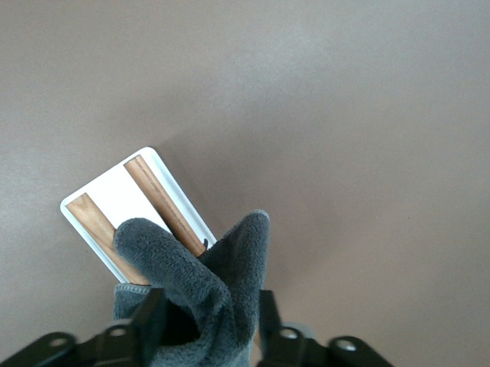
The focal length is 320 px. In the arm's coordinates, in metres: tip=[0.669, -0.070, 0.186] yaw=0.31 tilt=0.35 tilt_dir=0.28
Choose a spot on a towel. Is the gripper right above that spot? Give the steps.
Towel: pixel (211, 289)
Where the gripper would land: (211, 318)
Gap right in the picture ≈ -0.002 m
Gap up in the picture ≈ 0.019 m
Picture right, in the arm's axes = (cos(yaw), sin(yaw)) = (cos(0.31), sin(0.31)) = (0.952, 0.305)
Picture up, in the arm's axes = (-sin(yaw), cos(yaw)) = (-0.305, 0.952)
Move = gap right × picture right + gap up × picture up = -0.002 × (0.952, 0.305) + 0.019 × (-0.305, 0.952) = (-0.008, 0.017) m
New position = tip + move = (0.669, -0.070) + (-0.008, 0.017) = (0.661, -0.053) m
Length of the move = √((-0.008)² + 0.017²) = 0.019 m
Lined up (within 0.02 m)? 0.019 < 0.02, so yes
